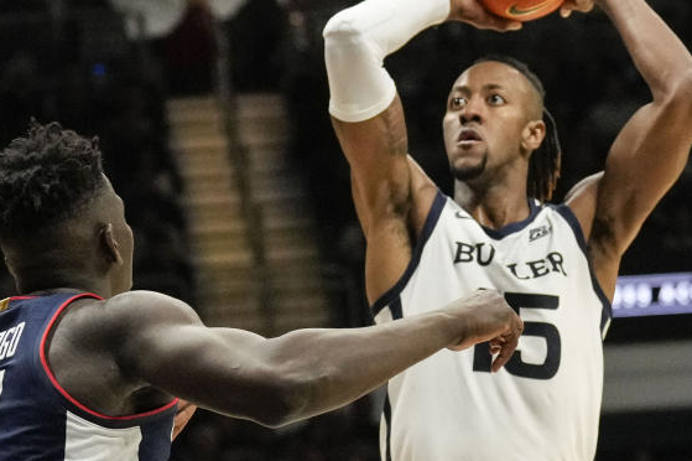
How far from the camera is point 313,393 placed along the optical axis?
9.43 ft

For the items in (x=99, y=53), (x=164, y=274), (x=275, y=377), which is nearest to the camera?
(x=275, y=377)

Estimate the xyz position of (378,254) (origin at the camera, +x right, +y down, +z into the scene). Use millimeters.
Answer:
(90, 68, 4457)

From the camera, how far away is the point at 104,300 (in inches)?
122

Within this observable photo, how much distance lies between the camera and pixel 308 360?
2898mm

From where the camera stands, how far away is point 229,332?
2940 millimetres

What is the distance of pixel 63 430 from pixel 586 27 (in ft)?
43.1

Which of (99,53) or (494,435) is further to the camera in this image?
(99,53)

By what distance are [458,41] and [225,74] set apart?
8.75ft

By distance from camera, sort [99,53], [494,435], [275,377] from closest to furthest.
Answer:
[275,377], [494,435], [99,53]

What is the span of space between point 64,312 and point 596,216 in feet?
6.69

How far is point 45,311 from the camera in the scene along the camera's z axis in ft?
10.0

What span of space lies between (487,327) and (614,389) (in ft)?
37.2

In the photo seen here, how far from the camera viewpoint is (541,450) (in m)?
4.27

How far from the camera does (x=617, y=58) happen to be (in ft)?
50.1

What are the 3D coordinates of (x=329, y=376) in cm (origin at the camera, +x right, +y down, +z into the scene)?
(-3, 27, 289)

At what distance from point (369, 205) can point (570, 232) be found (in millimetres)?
590

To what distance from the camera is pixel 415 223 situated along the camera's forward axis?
4510 mm

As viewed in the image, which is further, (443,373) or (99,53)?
(99,53)

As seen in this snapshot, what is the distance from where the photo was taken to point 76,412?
9.70 ft

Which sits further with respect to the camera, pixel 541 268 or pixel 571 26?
pixel 571 26

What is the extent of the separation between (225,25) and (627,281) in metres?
5.39

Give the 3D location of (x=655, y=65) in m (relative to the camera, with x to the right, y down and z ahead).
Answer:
(0.90, -0.48, 4.62)
